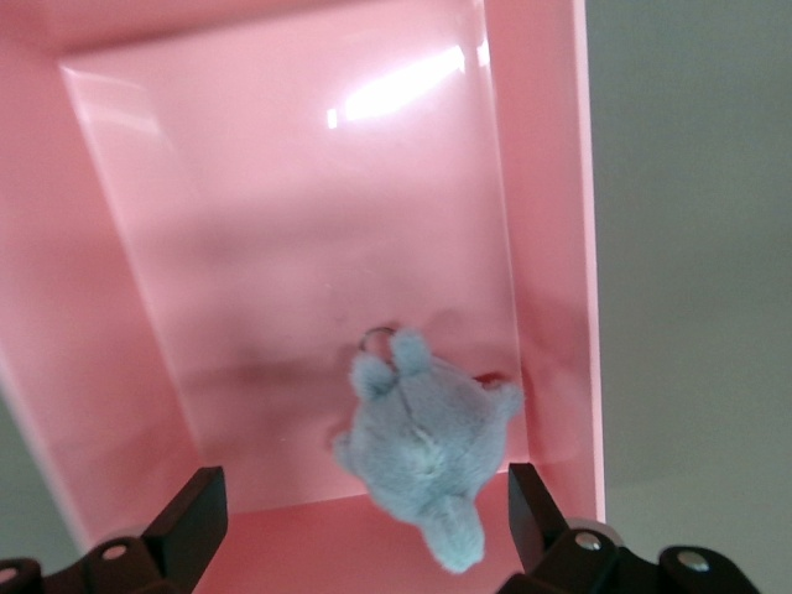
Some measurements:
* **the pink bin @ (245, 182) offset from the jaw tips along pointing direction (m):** 0.115
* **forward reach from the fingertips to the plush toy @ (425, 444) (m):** 0.076
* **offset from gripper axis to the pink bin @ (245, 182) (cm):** left by 7.3 and up by 11.2
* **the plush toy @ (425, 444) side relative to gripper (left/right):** right
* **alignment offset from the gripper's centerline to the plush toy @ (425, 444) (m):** right by 0.025 and down by 0.023
